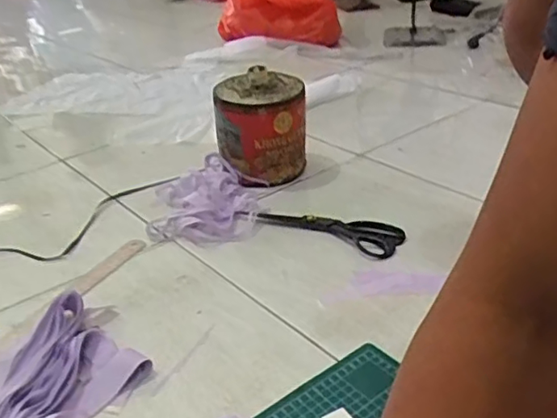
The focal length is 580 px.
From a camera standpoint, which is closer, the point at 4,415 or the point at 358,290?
the point at 4,415

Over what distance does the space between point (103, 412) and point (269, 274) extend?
0.902ft

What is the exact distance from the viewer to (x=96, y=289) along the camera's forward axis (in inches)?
28.79

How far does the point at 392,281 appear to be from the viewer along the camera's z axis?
0.72 m

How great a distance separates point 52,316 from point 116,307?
0.262 ft

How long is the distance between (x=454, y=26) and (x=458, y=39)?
0.07 metres

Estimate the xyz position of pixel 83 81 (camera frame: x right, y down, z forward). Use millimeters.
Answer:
(-510, -335, 1529)

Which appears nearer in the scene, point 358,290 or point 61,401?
point 61,401

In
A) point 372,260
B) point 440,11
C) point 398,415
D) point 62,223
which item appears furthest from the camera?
point 440,11

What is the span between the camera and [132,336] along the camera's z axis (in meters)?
0.64

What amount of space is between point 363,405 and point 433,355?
1.071 ft

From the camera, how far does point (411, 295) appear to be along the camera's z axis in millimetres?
693

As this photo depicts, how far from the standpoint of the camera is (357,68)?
5.134ft

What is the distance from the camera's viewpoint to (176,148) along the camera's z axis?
44.83 inches

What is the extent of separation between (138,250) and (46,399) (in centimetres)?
28.5

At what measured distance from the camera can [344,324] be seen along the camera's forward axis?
0.66 metres

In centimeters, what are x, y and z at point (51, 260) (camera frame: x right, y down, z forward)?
(-31.3, 7.1, 80.4)

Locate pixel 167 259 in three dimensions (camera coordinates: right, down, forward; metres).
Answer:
(-0.149, 0.068, 0.784)

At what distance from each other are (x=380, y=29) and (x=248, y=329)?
164.3 centimetres

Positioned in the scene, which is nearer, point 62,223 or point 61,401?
point 61,401

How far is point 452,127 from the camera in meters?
1.14

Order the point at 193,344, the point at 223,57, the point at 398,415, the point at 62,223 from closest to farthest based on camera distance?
the point at 398,415
the point at 193,344
the point at 62,223
the point at 223,57

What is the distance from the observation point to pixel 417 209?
0.85 metres
